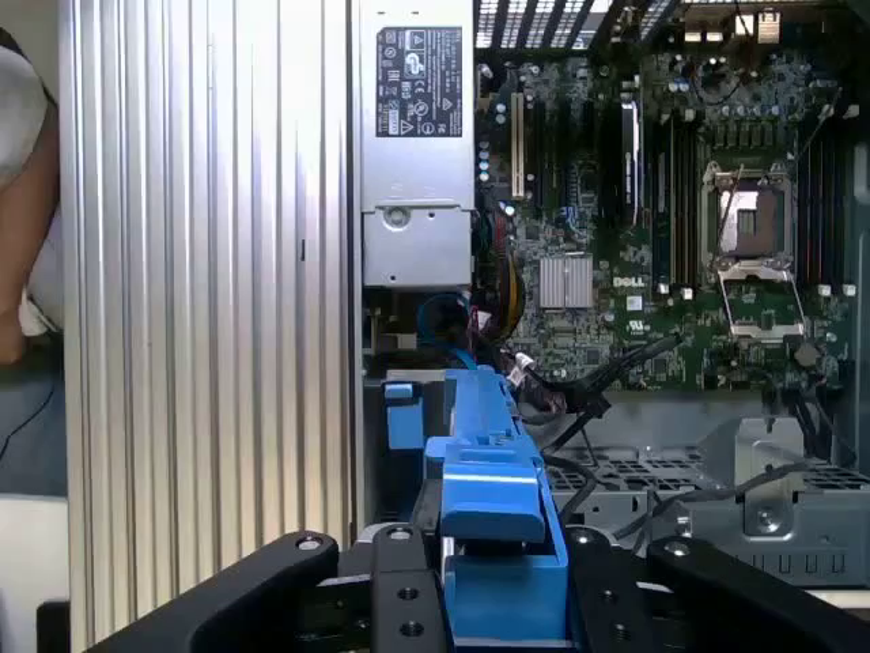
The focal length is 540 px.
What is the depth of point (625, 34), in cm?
41.4
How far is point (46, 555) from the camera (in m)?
0.66
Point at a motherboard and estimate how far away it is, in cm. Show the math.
Location: (666, 231)
Opposite edges: (658, 55), (671, 388)
Size in the image = sqrt((671 - 658)^2 + (388 - 55)^2) = 333 px
Actual size ≈ 27.6 cm
Depth = focal length * actual size / size in the image = 540 * 27.6 / 333 = 44.8 cm
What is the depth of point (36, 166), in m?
0.59
